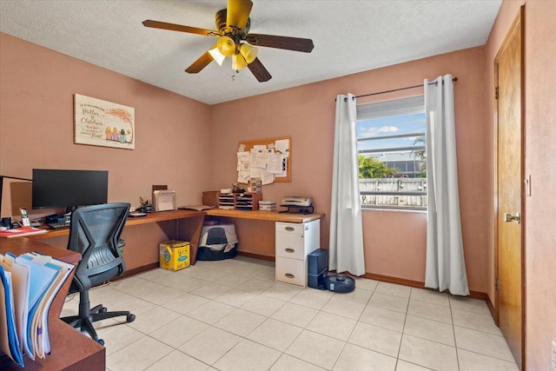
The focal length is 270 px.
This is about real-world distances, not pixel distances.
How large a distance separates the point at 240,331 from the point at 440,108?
2814 millimetres

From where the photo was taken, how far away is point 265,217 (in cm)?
322

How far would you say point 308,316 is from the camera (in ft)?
7.61

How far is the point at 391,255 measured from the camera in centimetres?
306

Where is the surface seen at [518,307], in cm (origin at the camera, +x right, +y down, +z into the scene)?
(151, 76, 166)

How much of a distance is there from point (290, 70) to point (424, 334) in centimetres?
294

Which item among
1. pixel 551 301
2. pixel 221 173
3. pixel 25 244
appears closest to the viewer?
pixel 551 301

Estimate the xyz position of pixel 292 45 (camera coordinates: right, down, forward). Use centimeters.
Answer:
(11, -109, 207)

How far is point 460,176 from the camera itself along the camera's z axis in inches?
106

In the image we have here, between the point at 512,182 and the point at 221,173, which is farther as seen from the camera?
the point at 221,173

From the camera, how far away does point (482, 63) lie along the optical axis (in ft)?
8.60

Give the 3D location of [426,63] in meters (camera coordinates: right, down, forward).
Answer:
(1.61, -1.31, 2.87)

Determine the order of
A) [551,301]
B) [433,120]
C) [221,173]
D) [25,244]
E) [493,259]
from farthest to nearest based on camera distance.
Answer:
1. [221,173]
2. [433,120]
3. [493,259]
4. [25,244]
5. [551,301]

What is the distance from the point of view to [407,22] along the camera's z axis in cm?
225

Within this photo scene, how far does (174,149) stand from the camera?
391 cm

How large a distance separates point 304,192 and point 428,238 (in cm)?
155

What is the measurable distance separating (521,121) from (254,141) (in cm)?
308

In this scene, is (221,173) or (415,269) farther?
(221,173)

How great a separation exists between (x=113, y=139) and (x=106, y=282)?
1.66 metres

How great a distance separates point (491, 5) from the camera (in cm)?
204

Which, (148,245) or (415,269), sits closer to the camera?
(415,269)

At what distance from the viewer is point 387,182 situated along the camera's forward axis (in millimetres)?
3178

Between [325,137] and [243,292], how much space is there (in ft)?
6.94
